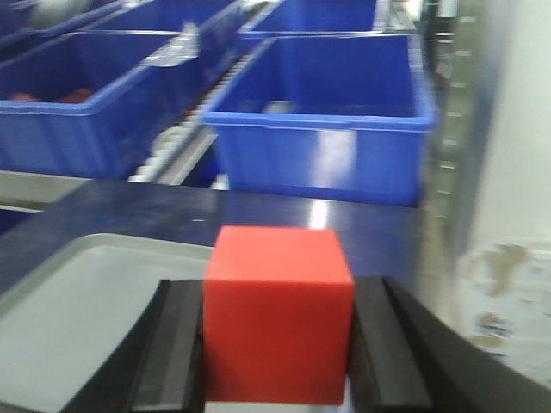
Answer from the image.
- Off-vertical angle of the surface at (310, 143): 7 degrees
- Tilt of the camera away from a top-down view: 60 degrees
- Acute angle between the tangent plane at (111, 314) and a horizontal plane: 1 degree
